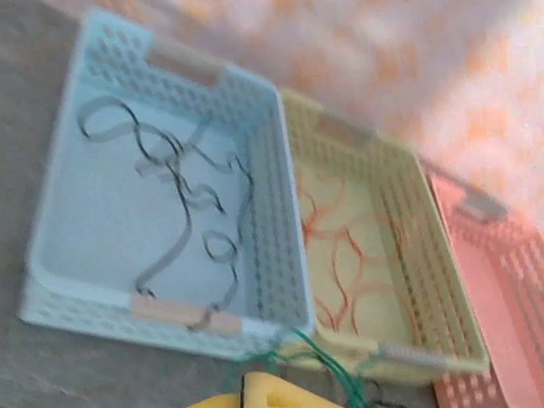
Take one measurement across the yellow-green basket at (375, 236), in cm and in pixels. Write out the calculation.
Real size ≈ 29.0 cm
Edge pixels: (372, 130), (405, 382)
Apparent size = √((405 - 372)² + (382 - 130)²) = 254 px
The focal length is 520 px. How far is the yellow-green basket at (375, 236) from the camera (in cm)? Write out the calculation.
Depth = focal length × real size / apparent size = 520 × 29.0 / 254 = 59.4 cm
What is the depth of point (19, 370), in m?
0.35
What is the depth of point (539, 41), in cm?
53.3
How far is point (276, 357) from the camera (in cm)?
44.9
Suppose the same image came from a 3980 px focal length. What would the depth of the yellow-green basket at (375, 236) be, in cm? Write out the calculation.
Depth = focal length × real size / apparent size = 3980 × 29.0 / 254 = 454.4 cm
